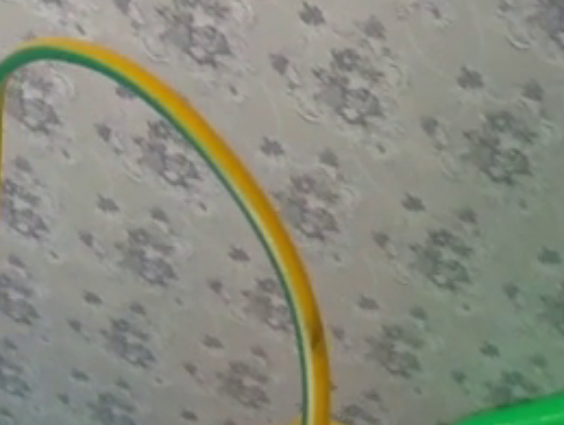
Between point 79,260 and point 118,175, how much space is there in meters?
0.08

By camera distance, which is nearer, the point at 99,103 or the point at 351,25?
the point at 351,25

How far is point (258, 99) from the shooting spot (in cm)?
45.8

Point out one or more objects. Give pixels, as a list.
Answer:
- yellow-green cable (258,219)

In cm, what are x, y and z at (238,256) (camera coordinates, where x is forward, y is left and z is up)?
(53.5, 2.7, -2.6)

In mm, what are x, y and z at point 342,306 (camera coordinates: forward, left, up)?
(549, -39, -59)

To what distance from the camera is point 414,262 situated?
0.52m

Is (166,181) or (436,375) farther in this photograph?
(436,375)

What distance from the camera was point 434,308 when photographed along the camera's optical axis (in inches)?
21.19

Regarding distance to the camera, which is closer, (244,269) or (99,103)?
(99,103)

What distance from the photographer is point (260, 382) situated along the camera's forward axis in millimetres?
611

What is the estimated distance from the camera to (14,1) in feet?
1.45

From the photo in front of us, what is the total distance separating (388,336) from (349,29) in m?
0.22

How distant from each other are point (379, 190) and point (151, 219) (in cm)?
14.3

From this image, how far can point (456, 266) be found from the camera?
514mm

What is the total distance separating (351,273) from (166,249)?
0.12 metres

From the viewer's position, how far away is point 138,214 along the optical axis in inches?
20.70

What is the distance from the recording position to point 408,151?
46.6cm
